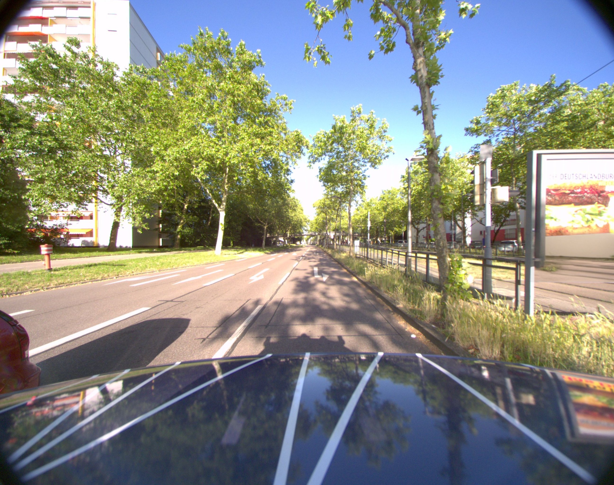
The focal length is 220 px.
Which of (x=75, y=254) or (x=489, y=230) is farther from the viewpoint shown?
(x=75, y=254)

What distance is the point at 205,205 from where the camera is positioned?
34.8m

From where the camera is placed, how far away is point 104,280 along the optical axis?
33.4ft

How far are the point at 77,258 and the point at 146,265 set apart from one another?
6.48 metres

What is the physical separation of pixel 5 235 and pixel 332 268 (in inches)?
812

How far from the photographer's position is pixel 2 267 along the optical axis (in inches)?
454

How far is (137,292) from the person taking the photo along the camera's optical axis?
8.09 metres

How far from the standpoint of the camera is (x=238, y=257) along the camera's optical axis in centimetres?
2284

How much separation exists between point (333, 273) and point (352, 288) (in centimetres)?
363

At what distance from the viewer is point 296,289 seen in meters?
7.81

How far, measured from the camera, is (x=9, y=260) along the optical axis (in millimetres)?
12691

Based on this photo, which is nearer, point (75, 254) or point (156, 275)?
point (156, 275)

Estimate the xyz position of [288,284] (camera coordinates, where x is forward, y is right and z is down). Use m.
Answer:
(8.85, -0.83, 1.62)

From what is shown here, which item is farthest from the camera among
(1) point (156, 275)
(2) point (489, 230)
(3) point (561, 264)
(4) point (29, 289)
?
(1) point (156, 275)

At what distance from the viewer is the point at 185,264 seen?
52.7ft

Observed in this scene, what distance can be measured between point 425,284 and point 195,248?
32.8 m

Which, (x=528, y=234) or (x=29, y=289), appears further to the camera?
(x=29, y=289)

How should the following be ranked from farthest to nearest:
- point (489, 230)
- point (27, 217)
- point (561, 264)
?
point (27, 217)
point (489, 230)
point (561, 264)

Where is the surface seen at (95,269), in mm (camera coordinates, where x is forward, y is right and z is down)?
(11682, -11531, 1345)

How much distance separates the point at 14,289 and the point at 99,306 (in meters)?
4.59

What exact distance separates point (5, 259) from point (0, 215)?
276 cm

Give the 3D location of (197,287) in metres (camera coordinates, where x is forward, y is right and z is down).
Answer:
(8.86, -4.56, 1.74)

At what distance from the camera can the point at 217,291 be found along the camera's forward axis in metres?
8.12
